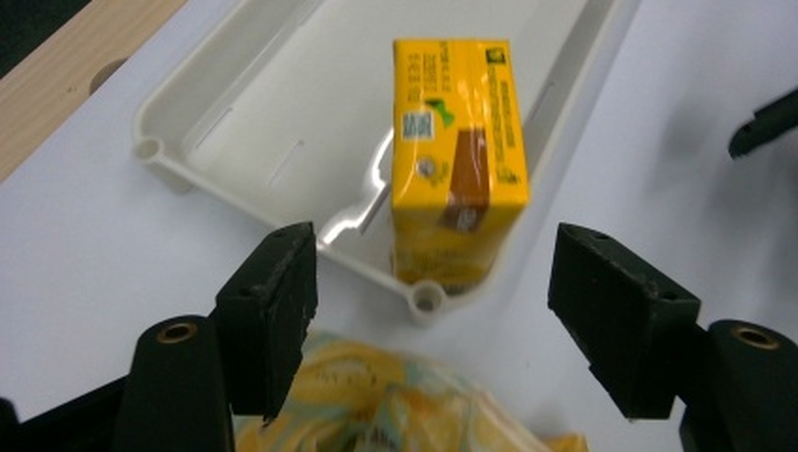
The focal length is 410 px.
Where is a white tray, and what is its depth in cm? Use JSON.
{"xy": [264, 119], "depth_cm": 26.0}
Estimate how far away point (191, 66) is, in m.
0.235
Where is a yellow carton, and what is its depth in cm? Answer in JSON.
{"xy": [462, 187], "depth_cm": 12.4}
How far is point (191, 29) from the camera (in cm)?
29.2
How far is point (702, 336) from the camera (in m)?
0.067
